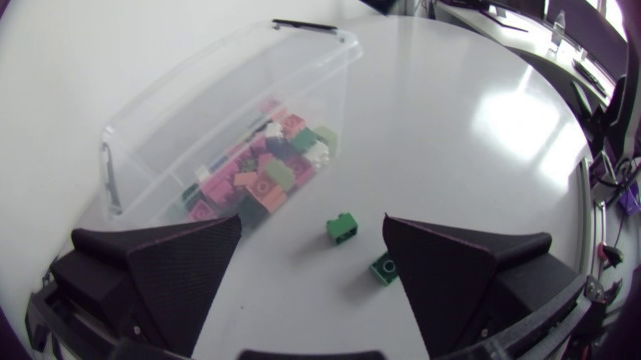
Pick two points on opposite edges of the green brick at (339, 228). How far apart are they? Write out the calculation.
Actual span ≈ 3.3 cm
Edge pixels: (328, 235), (354, 220)
Span in pixels = √((354 − 328)² + (235 − 220)²) = 30 px
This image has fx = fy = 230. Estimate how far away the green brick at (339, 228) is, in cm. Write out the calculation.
Distance = focal length × actual span / span in pixels = 230 × 3.3 / 30 = 25.3 cm
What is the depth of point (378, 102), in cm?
40.3
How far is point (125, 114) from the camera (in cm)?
20.7
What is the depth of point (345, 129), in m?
0.372
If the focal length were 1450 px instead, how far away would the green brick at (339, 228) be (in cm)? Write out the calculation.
Distance = focal length × actual span / span in pixels = 1450 × 3.3 / 30 = 159.5 cm
